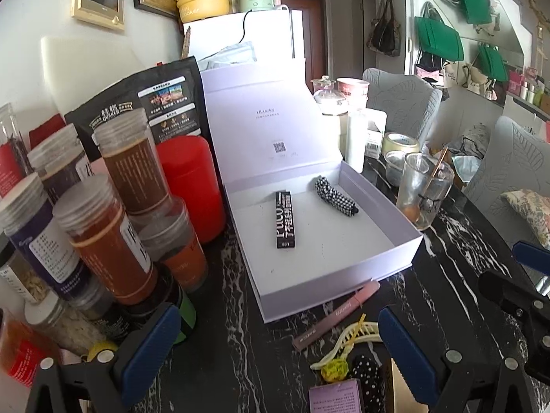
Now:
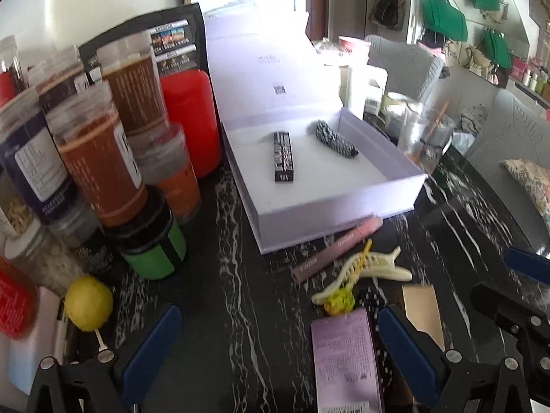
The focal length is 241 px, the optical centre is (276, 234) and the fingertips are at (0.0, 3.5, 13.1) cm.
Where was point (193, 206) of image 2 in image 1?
[200, 275]
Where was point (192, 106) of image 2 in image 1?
[193, 177]
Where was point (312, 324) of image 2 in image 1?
[309, 390]
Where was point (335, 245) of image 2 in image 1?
[333, 314]
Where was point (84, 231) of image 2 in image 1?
[101, 306]
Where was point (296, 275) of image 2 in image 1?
[296, 345]
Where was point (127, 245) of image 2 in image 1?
[143, 321]
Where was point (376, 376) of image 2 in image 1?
out of view
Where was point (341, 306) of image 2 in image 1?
[336, 374]
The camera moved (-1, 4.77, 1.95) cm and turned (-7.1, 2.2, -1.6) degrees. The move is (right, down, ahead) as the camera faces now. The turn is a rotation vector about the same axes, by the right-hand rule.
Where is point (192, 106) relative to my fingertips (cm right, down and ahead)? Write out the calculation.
In image 1: (193, 177)
Lens distortion: too large to triangulate
Depth by eye ≈ 25.3 cm
Right of the camera ≈ -10.4 cm
Down from the camera ≈ -15.7 cm
From the fingertips = (right, down, depth) − fingertips = (-10.4, -15.7, 25.3) − (0.0, 3.5, 13.1) = (-10.4, -19.2, 12.2) cm
Between the fingers? no
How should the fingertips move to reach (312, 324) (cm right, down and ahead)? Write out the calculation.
In image 1: (309, 390)
Lens distortion: too large to triangulate
Depth by eye ≈ 19.4 cm
Right of the camera ≈ 3.0 cm
Down from the camera ≈ 7.6 cm
From the fingertips = (right, down, depth) − fingertips = (3.0, 7.6, 19.4) − (0.0, 3.5, 13.1) = (3.0, 4.1, 6.3) cm
Between the fingers? no
